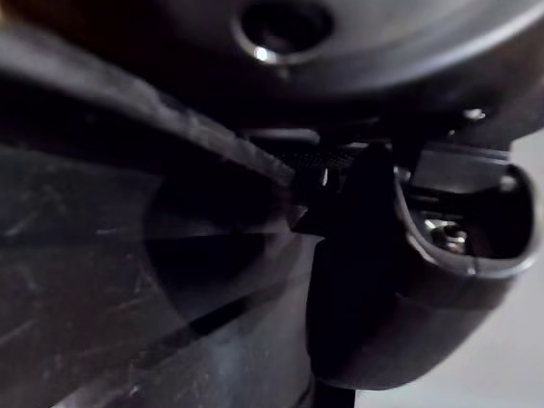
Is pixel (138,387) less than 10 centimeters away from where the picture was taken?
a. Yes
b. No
a
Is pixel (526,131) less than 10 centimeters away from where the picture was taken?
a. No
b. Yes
b
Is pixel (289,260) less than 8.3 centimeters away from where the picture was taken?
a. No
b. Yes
a
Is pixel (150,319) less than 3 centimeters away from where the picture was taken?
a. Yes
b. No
b
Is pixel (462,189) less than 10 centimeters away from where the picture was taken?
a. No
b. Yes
b
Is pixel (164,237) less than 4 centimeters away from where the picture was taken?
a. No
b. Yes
a
